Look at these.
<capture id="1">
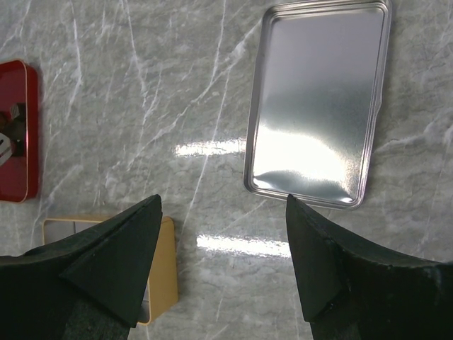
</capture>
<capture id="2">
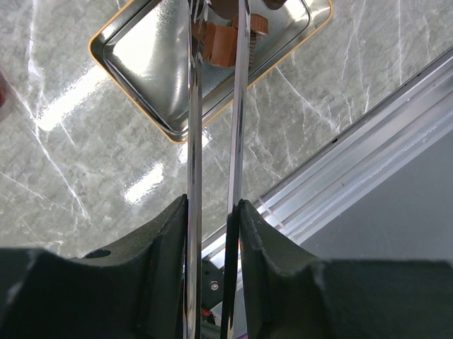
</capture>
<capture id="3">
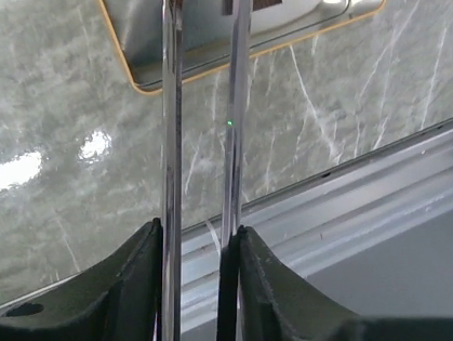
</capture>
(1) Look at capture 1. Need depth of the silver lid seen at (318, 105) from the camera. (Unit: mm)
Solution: 273
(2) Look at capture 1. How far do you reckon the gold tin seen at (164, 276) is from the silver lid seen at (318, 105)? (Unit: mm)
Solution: 256
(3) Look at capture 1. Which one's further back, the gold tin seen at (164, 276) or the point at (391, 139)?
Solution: gold tin seen at (164, 276)
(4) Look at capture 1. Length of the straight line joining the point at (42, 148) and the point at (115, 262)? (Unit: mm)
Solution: 470
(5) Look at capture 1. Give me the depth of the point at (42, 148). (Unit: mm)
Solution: 463
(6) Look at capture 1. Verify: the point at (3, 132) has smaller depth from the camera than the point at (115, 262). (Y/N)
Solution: N
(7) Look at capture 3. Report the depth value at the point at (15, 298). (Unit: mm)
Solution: 336
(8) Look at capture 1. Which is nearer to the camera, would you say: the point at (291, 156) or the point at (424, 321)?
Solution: point at (424, 321)
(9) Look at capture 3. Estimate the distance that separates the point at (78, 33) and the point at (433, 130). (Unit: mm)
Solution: 333
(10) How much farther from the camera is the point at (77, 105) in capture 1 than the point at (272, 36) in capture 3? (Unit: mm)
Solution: 89
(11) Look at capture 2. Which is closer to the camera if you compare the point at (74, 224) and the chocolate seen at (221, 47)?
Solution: chocolate seen at (221, 47)
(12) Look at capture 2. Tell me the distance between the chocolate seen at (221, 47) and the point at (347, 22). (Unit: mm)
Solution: 146
